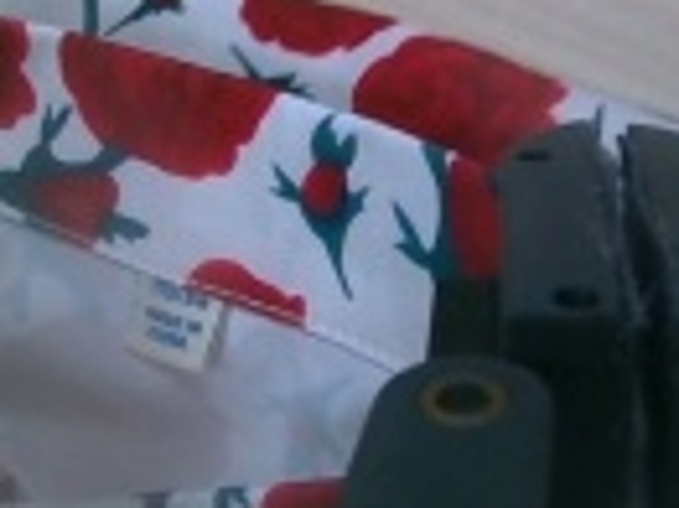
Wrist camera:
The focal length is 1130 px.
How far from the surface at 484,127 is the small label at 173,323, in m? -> Around 0.053 m.
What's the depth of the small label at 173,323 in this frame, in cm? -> Around 16.7 cm.
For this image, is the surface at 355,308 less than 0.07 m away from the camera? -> No.
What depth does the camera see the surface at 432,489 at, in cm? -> Around 6.3 cm.
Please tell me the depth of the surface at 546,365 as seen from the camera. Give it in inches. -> Around 3.1 in.
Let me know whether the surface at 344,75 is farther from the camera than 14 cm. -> Yes.
